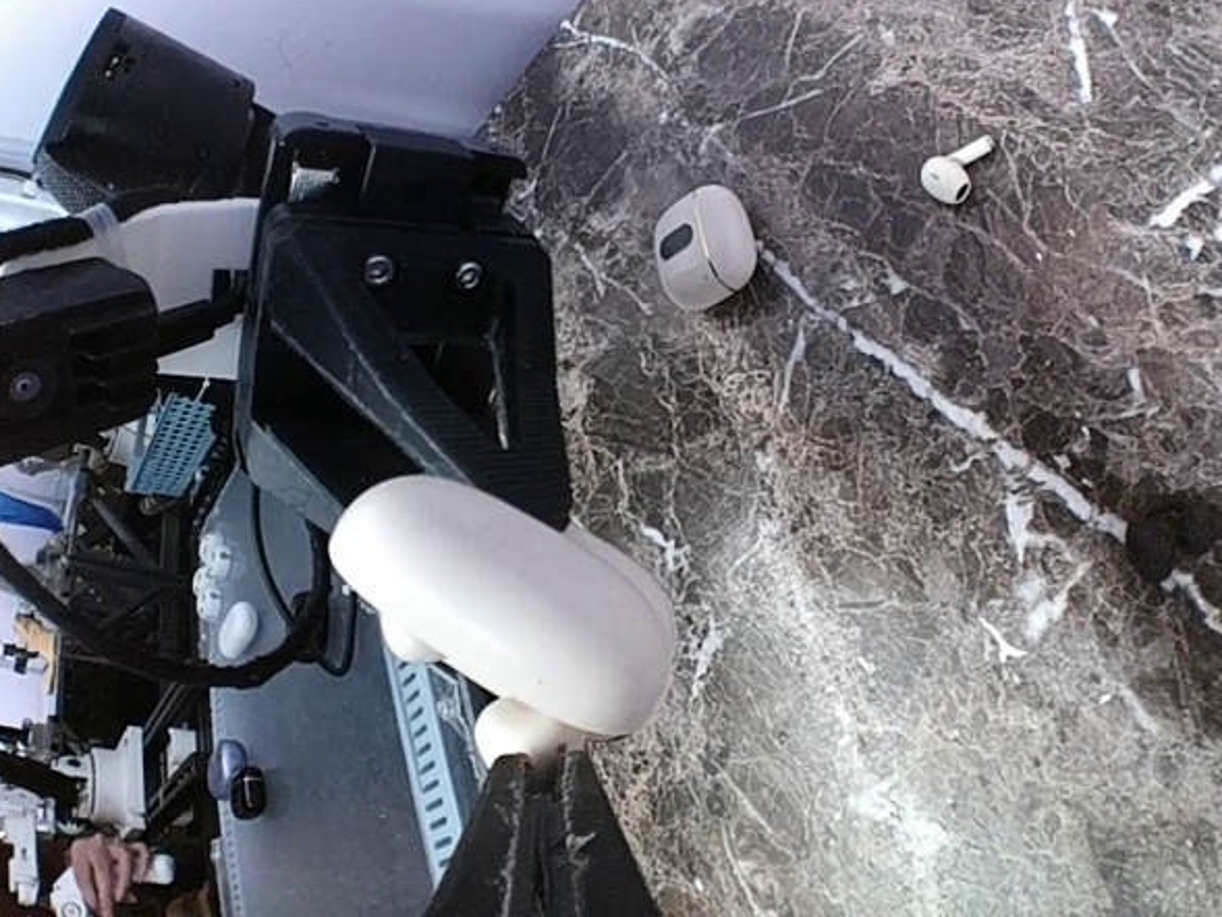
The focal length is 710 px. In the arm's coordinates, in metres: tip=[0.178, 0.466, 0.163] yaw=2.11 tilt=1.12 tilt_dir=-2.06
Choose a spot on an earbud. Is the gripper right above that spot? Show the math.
Earbud: at (947, 181)
Going straight down, the gripper lands at: (905, 727)
Gap right in the image ≈ 0.059 m
Gap up in the image ≈ 0.171 m
Image right, in the arm's axes = (cos(yaw), sin(yaw)) = (cos(2.11), sin(2.11)) = (-0.513, 0.858)
Image up, in the arm's axes = (-sin(yaw), cos(yaw)) = (-0.858, -0.513)
Move = gap right × image right + gap up × image up = 0.059 × (-0.513, 0.858) + 0.171 × (-0.858, -0.513) = (-0.177, -0.037) m
New position = tip + move = (0.178, 0.466) + (-0.177, -0.037) = (0.001, 0.429) m
Distance to move = √((-0.177)² + (-0.037)²) = 0.181 m
Lined up (within 0.02 m)? 0.181 ≥ 0.02, so no
